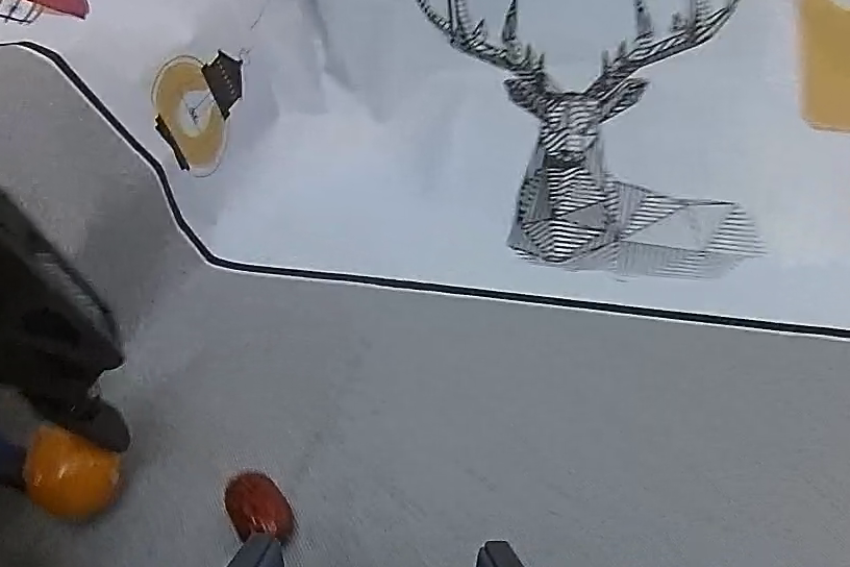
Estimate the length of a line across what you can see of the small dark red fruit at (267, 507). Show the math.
Actual span ≈ 2.5 cm
Edges: (224, 504), (292, 509)
Span in the image = sqrt((292 - 224)^2 + (509 - 504)^2) = 68 px
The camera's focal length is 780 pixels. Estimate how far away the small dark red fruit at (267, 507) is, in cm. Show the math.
Distance from the camera = focal length * actual span / span in the image = 780 * 2.5 / 68 = 28.7 cm
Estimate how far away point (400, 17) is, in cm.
42.6
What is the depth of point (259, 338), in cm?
35.7
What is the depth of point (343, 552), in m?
0.27
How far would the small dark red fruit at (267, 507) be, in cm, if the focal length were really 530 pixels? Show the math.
Distance from the camera = focal length * actual span / span in the image = 530 * 2.5 / 68 = 19.5 cm
